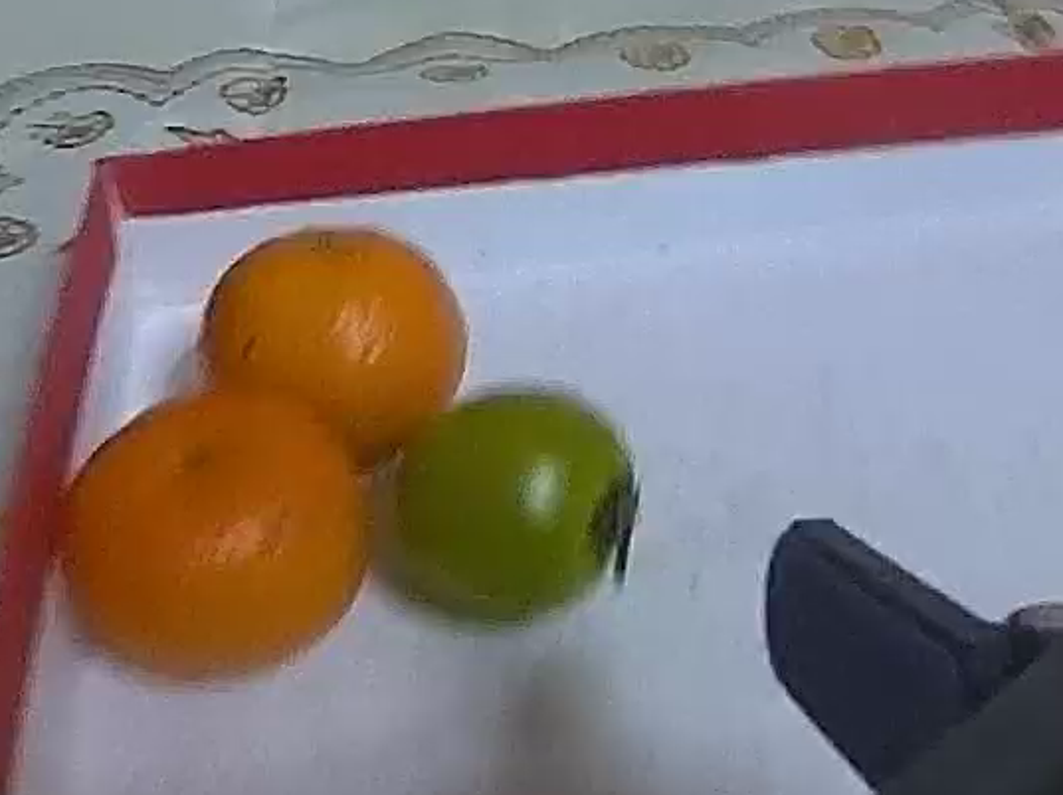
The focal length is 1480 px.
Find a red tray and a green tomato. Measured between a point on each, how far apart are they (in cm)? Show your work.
Red tray: at (753, 107), depth ≈ 28.6 cm
Green tomato: at (509, 503), depth ≈ 20.3 cm
Difference across the image ≈ 8.4 cm
Depth difference = 28.6 − 20.3 = 8.3 cm
Distance = √(difference across the image² + depth difference²) = √(8.4² + 8.3²) = 11.8 cm
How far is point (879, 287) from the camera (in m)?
0.274
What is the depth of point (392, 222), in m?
0.290
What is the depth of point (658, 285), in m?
0.282
